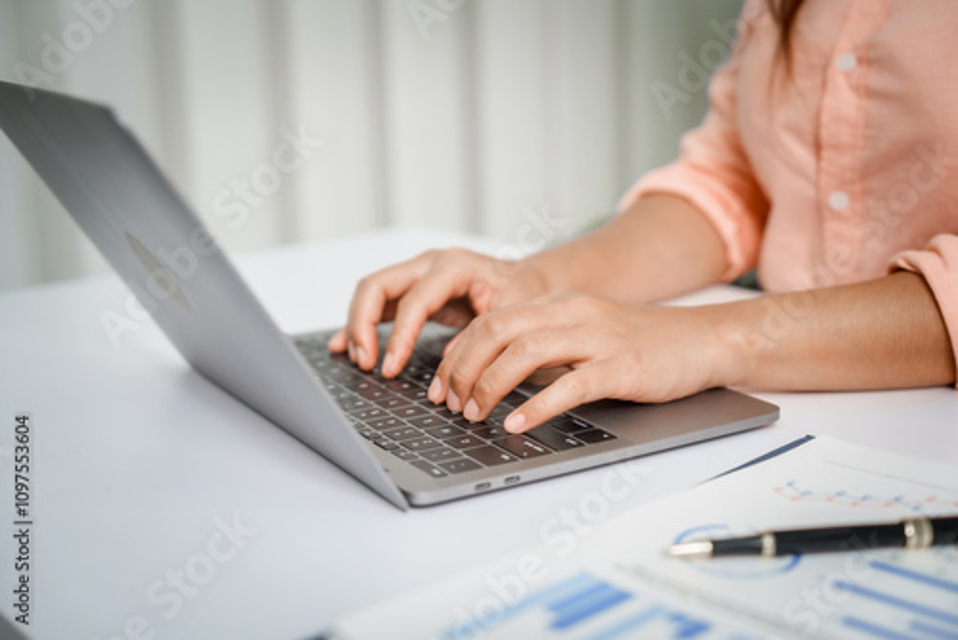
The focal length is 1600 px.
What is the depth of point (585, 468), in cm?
86.0
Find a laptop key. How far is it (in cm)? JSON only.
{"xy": [522, 447], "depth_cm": 86.9}
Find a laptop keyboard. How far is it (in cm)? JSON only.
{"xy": [433, 422], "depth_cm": 91.3}
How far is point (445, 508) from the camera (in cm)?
82.3
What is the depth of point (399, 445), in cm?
87.8
